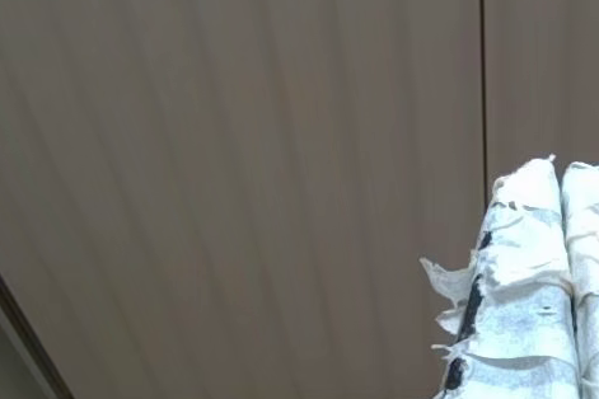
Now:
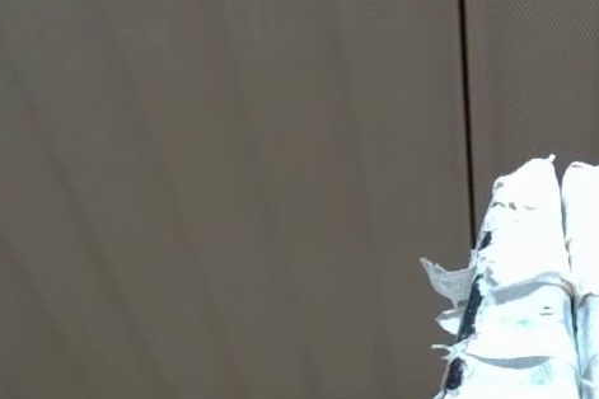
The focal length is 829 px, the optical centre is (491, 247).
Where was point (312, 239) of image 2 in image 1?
[362, 35]
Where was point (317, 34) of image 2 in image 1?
out of view
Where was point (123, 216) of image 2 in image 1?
[225, 14]
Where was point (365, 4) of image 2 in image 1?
out of view
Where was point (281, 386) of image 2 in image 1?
[330, 175]
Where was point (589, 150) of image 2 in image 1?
out of view
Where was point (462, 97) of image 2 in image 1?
out of view
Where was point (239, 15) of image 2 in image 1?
out of view
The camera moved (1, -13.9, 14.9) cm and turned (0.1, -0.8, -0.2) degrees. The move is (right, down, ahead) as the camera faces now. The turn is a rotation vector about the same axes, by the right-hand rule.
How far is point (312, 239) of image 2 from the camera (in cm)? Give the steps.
Same point in image 1: (362, 35)
Lens distortion: small
With the camera's turn undone = (362, 35) rotated by (-0.1, 0.8, 0.2) degrees = (375, 37)
Disparity in y = 37 − 239 = -202 px
Pixels from centre = 37 − 247 = -210 px
Depth = (focal length × move down − pixels from centre × move ahead) ÷ disparity = (829 × (-13.9) − (-210) × 14.9) ÷ (-202) = (-11523.1 − (-3129)) ÷ (-202) = -8394.1 ÷ (-202) = 41.6 cm
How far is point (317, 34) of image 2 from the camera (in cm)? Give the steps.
Same point in image 1: out of view, so can't triangulate
Depth ≈ 33.5 cm
